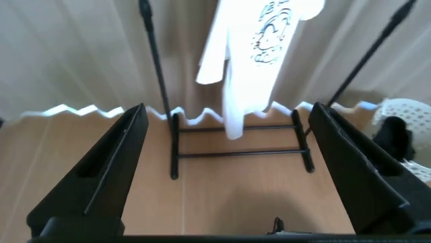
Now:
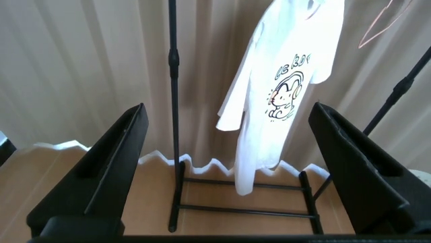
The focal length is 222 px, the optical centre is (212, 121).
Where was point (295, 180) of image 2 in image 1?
[288, 119]
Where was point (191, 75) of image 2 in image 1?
[169, 23]
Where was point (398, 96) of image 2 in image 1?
[393, 27]
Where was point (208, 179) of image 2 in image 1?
[202, 127]
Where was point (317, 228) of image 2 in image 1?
[308, 162]
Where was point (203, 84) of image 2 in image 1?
[183, 32]
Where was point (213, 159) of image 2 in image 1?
[205, 109]
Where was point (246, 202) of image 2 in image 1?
[242, 145]
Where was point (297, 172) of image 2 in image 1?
[289, 111]
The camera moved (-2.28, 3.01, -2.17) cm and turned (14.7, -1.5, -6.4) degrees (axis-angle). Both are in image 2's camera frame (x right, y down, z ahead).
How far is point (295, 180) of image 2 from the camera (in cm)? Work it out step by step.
Same point in image 1: (288, 119)
Lens distortion: small
With the camera's turn undone = (288, 119) rotated by (-14.7, 1.5, 6.4) degrees = (294, 187)
Parallax in y = 187 - 180 = 7 px, too small to triangulate
Depth: about 133.5 cm
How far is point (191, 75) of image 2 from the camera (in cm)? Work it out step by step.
Same point in image 1: (169, 23)
Lens distortion: small
With the camera's turn undone = (169, 23) rotated by (-14.7, 1.5, 6.4) degrees = (185, 82)
Parallax in y = 82 - 75 = 7 px, too small to triangulate
Depth: about 91.6 cm
